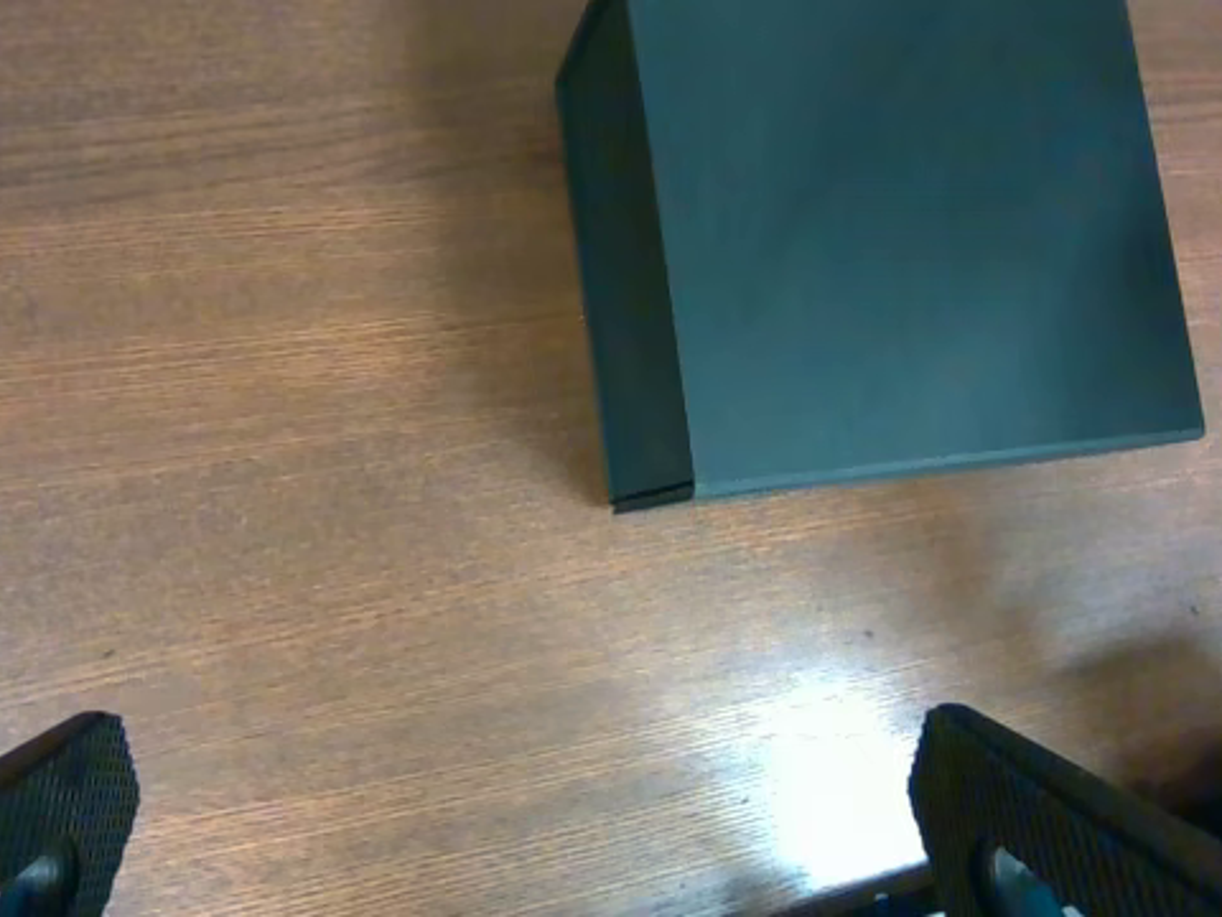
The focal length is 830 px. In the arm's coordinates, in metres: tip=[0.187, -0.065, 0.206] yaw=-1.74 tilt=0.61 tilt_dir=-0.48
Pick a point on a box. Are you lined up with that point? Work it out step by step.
Box: pixel (887, 301)
Going straight down, the gripper lands at: (401, 620)
Error right in the picture ≈ 0.151 m
Error up in the picture ≈ 0.108 m
Picture right, in the arm's axes = (cos(yaw), sin(yaw)) = (cos(-1.74), sin(-1.74)) = (-0.168, -0.986)
Picture up, in the arm's axes = (-sin(yaw), cos(yaw)) = (0.986, -0.168)
Move = error right × picture right + error up × picture up = 0.151 × (-0.168, -0.986) + 0.108 × (0.986, -0.168) = (0.081, -0.167) m
Goal = tip + move = (0.187, -0.065) + (0.081, -0.167) = (0.268, -0.232) m
Length of the move = √(0.081² + (-0.167)²) = 0.186 m
Lined up (within 0.02 m)? 0.186 ≥ 0.02, so no
